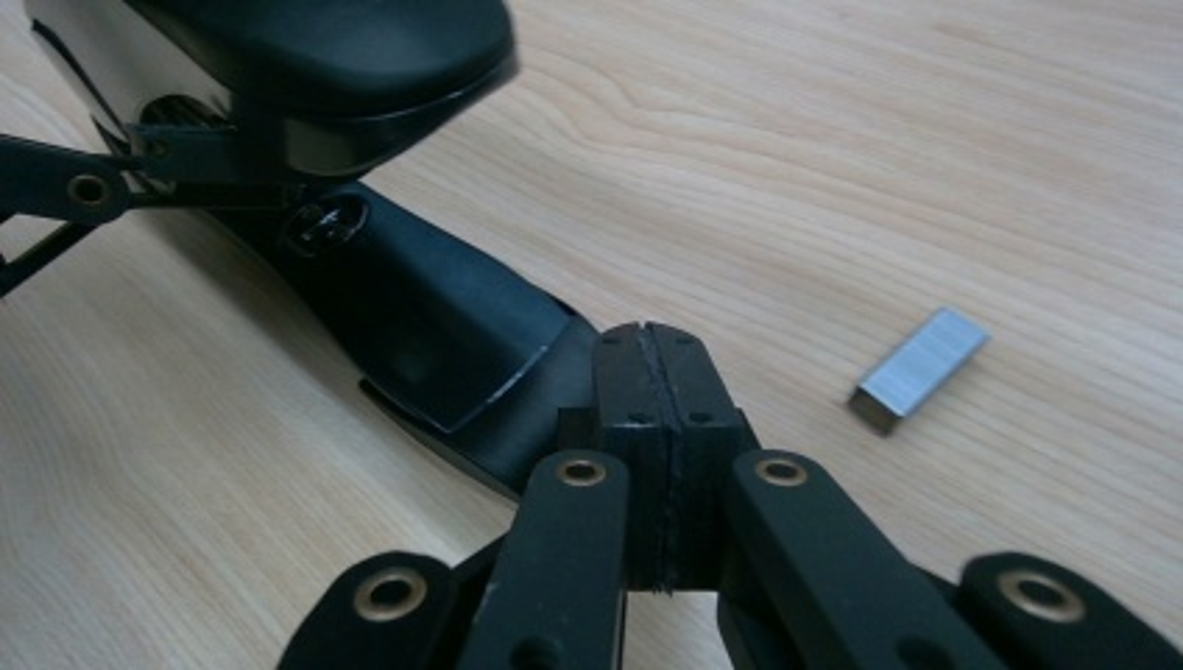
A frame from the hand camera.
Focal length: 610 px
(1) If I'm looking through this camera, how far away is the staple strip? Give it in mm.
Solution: 144 mm
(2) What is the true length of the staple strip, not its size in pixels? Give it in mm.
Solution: 37 mm
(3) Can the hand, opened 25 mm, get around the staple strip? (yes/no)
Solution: yes
